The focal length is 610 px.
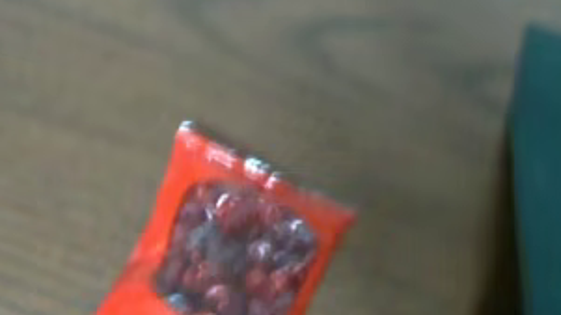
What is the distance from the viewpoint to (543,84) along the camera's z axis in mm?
408

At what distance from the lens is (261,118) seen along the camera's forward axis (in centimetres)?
38.2

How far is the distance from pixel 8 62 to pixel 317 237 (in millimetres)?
226

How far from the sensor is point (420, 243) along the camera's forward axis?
0.357m

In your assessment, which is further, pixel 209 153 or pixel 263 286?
pixel 209 153

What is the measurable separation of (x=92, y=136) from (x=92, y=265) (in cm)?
7.9

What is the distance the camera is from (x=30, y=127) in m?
0.367

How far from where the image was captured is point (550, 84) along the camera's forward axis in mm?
408

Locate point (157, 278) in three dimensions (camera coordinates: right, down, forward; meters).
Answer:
(-0.063, 0.062, 0.311)

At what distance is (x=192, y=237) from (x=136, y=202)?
0.053m

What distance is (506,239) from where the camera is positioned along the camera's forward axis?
0.363 m

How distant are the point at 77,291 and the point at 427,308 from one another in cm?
19.5

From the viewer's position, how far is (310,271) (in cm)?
32.3

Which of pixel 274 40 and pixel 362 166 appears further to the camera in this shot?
pixel 274 40

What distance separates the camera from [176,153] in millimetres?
342

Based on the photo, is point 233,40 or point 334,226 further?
point 233,40

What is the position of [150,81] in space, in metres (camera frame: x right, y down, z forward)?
(-0.083, -0.049, 0.386)

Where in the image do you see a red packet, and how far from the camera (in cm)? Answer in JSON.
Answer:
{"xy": [222, 302], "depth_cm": 30.9}
